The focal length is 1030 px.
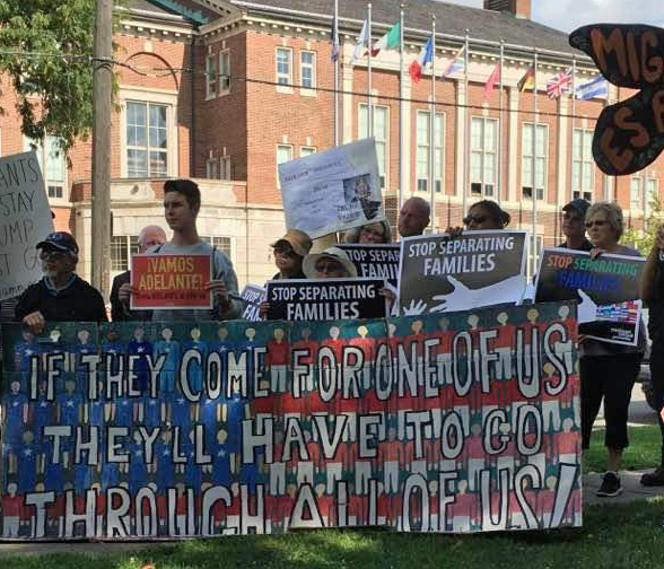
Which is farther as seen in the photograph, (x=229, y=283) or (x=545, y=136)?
(x=545, y=136)

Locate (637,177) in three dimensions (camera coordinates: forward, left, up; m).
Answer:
(44.99, -13.30, 4.65)

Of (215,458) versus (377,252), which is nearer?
(215,458)

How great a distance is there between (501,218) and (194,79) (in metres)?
31.8

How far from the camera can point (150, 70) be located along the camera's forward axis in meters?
35.3

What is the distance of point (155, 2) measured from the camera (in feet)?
126

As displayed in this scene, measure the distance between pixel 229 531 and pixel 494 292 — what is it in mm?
1999

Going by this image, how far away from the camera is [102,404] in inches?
221

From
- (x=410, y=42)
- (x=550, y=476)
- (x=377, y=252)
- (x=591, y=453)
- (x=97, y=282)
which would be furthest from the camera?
(x=410, y=42)

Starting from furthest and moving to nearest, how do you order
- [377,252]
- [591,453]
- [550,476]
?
[591,453] → [377,252] → [550,476]

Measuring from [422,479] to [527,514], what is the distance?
57 centimetres

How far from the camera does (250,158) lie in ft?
116

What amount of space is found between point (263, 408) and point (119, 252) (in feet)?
93.5

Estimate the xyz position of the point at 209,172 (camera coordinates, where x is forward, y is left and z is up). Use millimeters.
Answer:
(37073, 4421, 4055)

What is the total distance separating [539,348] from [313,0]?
35723 mm

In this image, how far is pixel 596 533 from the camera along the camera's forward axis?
5576 millimetres

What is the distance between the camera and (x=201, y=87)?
37020 mm

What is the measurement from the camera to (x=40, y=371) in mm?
5613

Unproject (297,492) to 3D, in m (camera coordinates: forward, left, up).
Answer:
(5.61, 0.19, -1.13)

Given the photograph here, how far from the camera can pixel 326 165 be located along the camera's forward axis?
25.7ft

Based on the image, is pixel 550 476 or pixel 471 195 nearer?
pixel 550 476

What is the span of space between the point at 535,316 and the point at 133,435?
225cm

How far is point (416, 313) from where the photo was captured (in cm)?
601
